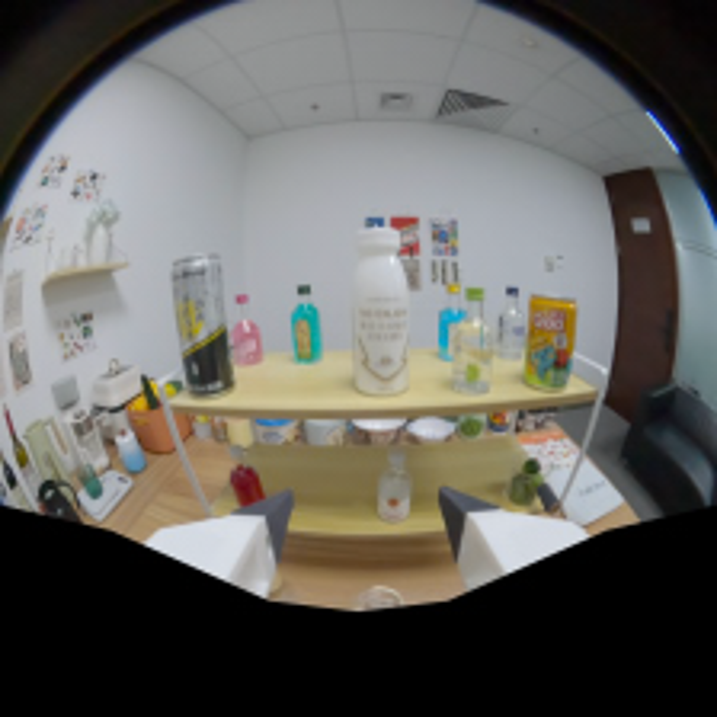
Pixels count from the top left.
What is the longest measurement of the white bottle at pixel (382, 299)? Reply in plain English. The span of the white bottle at pixel (382, 299) along its longest direction is 144mm.
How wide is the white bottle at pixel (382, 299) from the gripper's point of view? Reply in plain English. The span of the white bottle at pixel (382, 299) from edge to edge is 47mm.
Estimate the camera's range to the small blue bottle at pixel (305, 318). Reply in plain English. The camera depth at the small blue bottle at pixel (305, 318) is 347mm.
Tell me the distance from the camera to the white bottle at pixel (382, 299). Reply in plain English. Measured from the camera, the white bottle at pixel (382, 299) is 229mm away.
